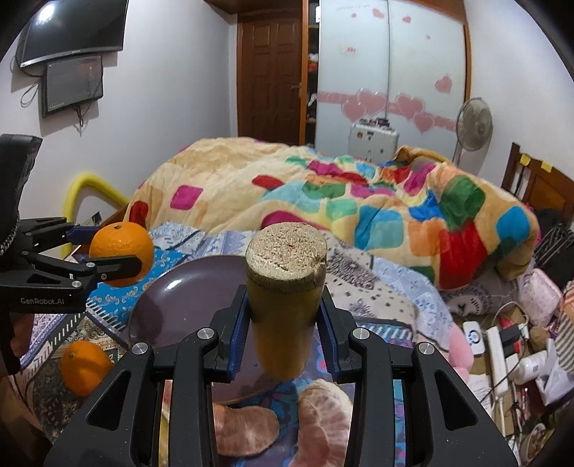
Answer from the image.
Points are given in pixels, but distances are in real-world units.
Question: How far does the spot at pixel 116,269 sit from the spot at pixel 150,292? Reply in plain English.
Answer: The spot at pixel 116,269 lies at a distance from the spot at pixel 150,292 of about 11.9 centimetres.

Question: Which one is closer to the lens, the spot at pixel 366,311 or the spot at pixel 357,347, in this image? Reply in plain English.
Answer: Between the spot at pixel 366,311 and the spot at pixel 357,347, the one that comes first in depth is the spot at pixel 357,347.

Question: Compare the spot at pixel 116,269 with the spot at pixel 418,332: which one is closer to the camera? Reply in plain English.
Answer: Measured from the camera, the closer of the spot at pixel 116,269 and the spot at pixel 418,332 is the spot at pixel 116,269.

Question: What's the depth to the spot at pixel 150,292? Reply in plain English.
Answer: The spot at pixel 150,292 sits 23.2 centimetres from the camera.

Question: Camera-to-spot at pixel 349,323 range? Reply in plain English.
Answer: Measured from the camera, the spot at pixel 349,323 is 8.3 centimetres away.

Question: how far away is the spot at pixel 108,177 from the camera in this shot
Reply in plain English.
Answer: The camera depth at the spot at pixel 108,177 is 104.9 centimetres.

